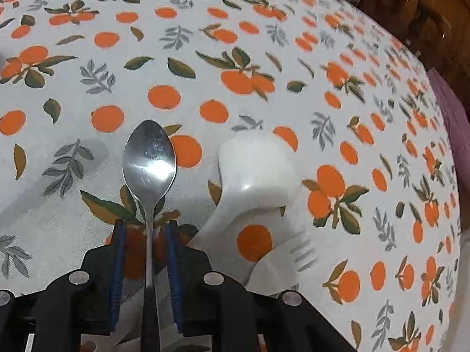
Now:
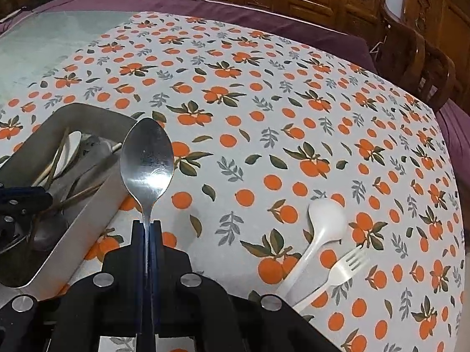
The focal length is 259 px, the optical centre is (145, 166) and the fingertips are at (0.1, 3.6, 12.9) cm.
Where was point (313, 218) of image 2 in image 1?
[226, 165]
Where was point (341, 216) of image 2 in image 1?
[287, 165]
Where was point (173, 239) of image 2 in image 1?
out of view
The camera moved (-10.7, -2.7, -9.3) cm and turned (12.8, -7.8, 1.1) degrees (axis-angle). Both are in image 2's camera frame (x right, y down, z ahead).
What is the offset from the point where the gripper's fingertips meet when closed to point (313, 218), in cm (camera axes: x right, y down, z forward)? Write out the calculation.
Match in image 1: (226, 165)
Lens distortion: too large to triangulate
Estimated depth ~ 21.2 cm
Right of the camera ~ 16.6 cm
Down from the camera ~ 5.2 cm
Offset = (right, down, depth) - fingertips = (16.6, 5.2, 21.2) - (0.1, 3.6, 12.9) = (16.5, 1.6, 8.3) cm
Is that point where the fingertips would close? no
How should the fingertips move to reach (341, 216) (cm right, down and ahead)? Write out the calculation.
Match in image 1: (287, 165)
Lens distortion: too large to triangulate
Estimated depth ~ 20.3 cm
Right of the camera ~ 19.8 cm
Down from the camera ~ 5.1 cm
Offset = (right, down, depth) - fingertips = (19.8, 5.1, 20.3) - (0.1, 3.6, 12.9) = (19.7, 1.5, 7.4) cm
Is that point where the fingertips would close? no
